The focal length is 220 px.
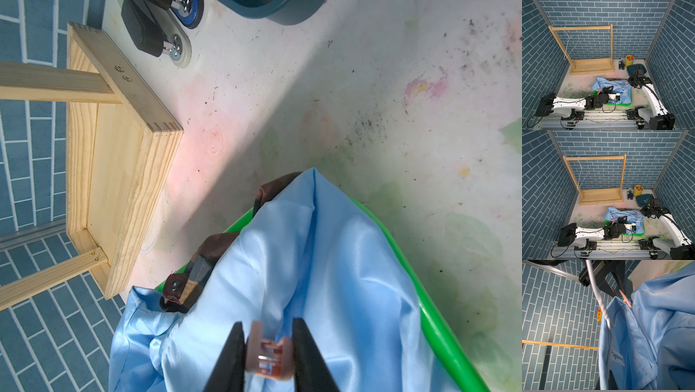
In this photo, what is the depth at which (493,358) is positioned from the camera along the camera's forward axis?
19.0 cm

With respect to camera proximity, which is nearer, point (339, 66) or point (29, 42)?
point (339, 66)

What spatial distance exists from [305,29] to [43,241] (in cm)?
96.8

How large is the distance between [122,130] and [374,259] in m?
0.488

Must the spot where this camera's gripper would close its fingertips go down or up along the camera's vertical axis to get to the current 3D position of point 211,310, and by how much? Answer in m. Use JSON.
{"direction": "down", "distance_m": 0.018}

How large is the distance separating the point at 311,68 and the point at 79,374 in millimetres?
907

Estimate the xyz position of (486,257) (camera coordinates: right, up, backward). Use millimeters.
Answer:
(187, -47, -178)

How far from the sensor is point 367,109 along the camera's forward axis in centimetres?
20.2

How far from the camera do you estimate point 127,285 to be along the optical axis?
657 mm

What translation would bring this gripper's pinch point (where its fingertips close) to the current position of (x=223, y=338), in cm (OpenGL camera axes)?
(-2.7, -3.5, -5.1)

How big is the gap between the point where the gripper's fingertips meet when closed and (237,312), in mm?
47

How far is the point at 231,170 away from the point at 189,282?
16.1 centimetres

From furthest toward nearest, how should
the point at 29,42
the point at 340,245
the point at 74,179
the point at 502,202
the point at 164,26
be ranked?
the point at 74,179
the point at 29,42
the point at 164,26
the point at 502,202
the point at 340,245

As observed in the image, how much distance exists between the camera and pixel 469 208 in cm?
17.8

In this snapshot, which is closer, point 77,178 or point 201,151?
point 201,151

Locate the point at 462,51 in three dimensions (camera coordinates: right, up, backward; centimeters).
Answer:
(14.7, 9.8, -16.1)

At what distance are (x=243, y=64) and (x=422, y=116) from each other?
0.192 m

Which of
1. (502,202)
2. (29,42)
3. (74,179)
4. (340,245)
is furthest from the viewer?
(74,179)

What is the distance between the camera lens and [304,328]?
85 millimetres

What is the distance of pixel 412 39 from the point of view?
175mm

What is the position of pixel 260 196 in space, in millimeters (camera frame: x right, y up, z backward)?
(0, -1, -152)

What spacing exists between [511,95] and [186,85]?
34.0 cm

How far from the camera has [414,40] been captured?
17.4 cm

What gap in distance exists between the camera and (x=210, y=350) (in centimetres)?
15.2

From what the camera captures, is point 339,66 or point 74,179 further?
point 74,179

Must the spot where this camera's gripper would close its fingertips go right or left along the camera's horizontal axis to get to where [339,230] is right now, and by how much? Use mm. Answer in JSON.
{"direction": "right", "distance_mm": 43}

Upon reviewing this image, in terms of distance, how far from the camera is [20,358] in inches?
22.53
